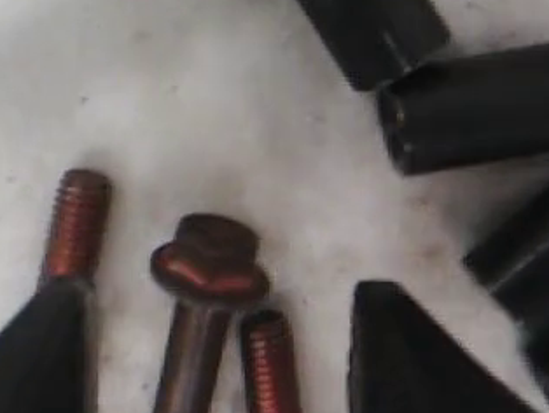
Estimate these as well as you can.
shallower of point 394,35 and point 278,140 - point 394,35
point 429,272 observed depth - 16 cm
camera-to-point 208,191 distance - 15 cm
